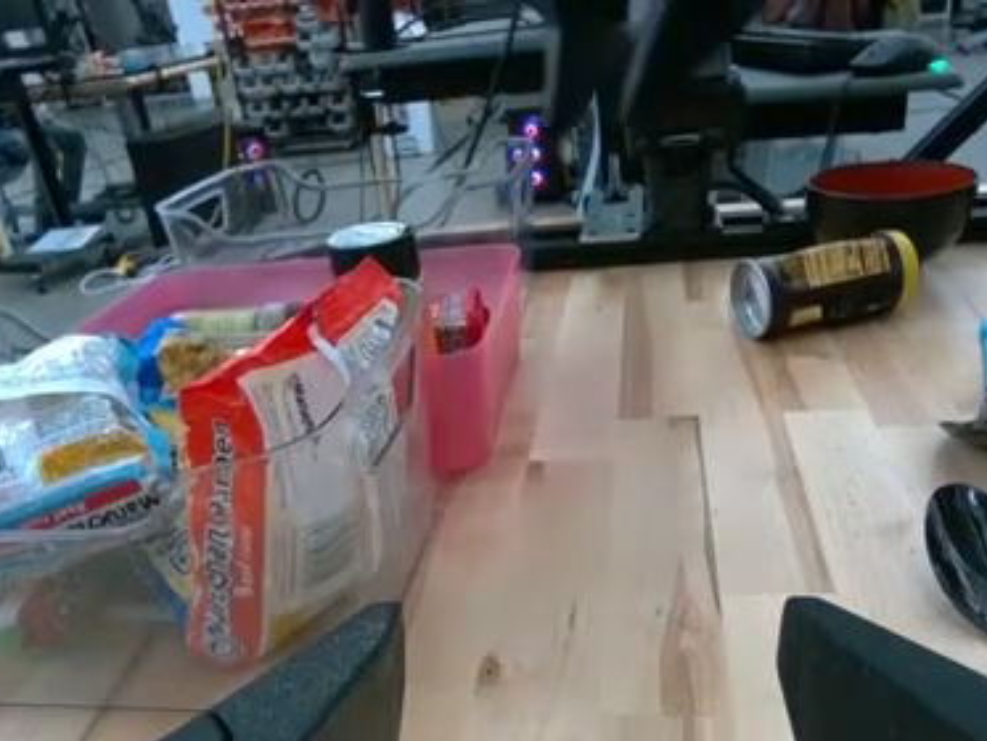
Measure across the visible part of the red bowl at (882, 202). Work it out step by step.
Actual span ≈ 10.9 cm
Edges: (808, 188), (969, 216)
Span in pixels = √((969 − 808)² + (216 − 188)²) = 163 px
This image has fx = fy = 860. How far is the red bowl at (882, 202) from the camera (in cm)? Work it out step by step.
Distance from the camera = focal length × actual span ÷ span in pixels = 860 × 10.9 ÷ 163 = 57.5 cm
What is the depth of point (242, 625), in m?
0.299
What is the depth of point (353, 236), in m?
0.439
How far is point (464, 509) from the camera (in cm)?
40.6
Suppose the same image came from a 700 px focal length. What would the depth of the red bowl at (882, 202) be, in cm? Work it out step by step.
Distance from the camera = focal length × actual span ÷ span in pixels = 700 × 10.9 ÷ 163 = 46.8 cm
